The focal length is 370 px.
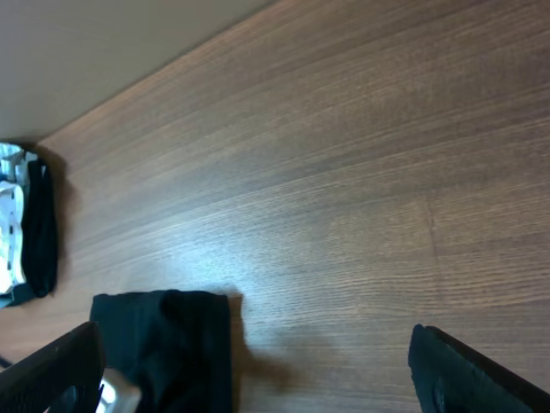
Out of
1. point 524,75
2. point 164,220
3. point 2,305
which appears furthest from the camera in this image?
point 2,305

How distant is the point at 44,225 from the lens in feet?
1.96

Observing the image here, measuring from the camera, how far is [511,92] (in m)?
0.32

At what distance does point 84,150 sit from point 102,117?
0.07 meters

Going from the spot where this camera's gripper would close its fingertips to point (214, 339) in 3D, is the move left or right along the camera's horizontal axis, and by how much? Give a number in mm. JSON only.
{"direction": "left", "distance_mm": 64}

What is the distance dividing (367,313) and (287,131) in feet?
0.69

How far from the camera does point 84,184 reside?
599 millimetres

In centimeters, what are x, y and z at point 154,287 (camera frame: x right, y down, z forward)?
(-15.9, 10.6, 48.3)

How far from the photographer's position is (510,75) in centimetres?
32.1

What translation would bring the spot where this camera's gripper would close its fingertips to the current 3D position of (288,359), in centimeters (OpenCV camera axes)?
(1.6, 12.0, 28.1)

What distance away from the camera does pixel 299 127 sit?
414 millimetres

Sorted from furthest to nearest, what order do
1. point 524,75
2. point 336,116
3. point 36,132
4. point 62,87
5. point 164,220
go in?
point 36,132 → point 62,87 → point 164,220 → point 336,116 → point 524,75

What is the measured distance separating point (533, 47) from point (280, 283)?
1.026 feet

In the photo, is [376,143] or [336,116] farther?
[336,116]

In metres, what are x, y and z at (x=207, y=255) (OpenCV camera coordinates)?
(-0.081, 0.059, 0.448)

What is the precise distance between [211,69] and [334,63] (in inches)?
7.00

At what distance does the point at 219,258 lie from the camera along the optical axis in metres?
0.44

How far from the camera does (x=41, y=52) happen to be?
1.553 feet

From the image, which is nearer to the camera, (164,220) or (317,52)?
(317,52)

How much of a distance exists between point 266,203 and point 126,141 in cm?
27.7

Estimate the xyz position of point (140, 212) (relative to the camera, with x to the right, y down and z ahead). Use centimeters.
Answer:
(-19.0, 0.9, 52.0)

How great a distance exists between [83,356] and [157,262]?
42.3 cm

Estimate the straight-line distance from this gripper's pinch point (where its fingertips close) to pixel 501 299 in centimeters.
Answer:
27.6

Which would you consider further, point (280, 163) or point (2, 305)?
point (2, 305)

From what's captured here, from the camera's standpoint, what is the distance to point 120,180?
0.55 m

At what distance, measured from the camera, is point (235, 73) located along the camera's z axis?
1.557 feet

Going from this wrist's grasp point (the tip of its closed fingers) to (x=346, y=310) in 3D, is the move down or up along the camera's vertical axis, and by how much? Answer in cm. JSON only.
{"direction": "down", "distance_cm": 6.4}
